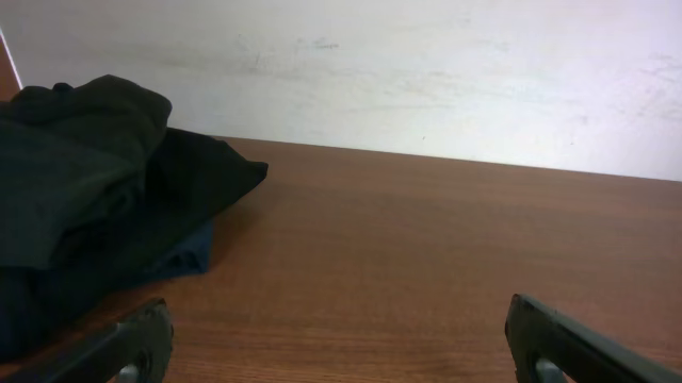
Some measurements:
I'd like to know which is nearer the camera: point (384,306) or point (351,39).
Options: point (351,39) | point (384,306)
point (384,306)
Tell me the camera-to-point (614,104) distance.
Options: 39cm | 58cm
58cm
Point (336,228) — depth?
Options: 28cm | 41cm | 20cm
41cm
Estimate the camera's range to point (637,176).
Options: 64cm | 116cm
64cm
